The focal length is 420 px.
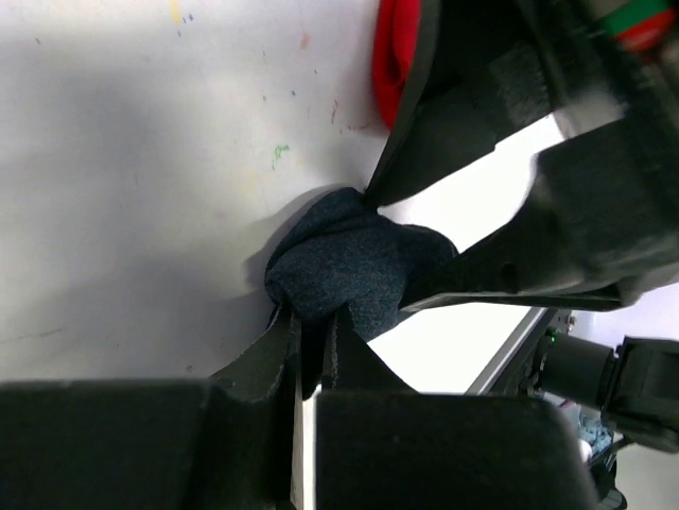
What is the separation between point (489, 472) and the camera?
0.096 feet

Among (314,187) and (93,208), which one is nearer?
(93,208)

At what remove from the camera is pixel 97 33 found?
9.8 centimetres

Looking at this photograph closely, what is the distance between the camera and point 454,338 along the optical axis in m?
0.284

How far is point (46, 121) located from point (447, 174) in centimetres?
13.7

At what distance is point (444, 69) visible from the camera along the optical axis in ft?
0.390

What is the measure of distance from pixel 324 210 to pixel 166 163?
6.1 centimetres

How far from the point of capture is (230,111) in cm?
12.8

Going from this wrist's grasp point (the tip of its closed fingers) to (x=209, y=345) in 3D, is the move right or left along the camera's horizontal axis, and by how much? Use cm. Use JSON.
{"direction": "left", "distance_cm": 3.7}

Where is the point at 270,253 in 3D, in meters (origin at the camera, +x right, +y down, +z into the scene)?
(-0.025, -0.002, 0.150)

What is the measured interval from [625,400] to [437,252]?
0.998ft

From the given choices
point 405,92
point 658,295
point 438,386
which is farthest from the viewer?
point 658,295

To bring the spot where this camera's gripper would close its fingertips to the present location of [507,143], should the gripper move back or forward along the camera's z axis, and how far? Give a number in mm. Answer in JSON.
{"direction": "forward", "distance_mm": 142}

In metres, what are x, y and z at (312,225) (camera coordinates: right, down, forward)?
(-0.009, -0.012, 0.155)

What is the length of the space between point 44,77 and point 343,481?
4.24 inches

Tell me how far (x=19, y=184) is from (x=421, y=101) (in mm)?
109

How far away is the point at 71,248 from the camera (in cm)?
10.3

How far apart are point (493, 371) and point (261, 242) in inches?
11.07

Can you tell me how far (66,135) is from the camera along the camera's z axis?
3.84 inches

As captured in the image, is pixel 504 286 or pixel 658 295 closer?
pixel 504 286

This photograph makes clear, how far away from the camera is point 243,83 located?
0.130m

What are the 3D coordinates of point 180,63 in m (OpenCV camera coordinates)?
(-0.044, -0.054, 0.114)

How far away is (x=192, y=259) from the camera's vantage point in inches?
5.05

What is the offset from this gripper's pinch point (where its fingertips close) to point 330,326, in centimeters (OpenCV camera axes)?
(0.4, 0.2, -3.3)

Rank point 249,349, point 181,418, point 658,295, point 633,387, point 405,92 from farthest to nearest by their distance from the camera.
point 658,295 > point 633,387 > point 405,92 > point 249,349 > point 181,418

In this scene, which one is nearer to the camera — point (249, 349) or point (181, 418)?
point (181, 418)

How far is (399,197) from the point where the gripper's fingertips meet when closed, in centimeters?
6.3
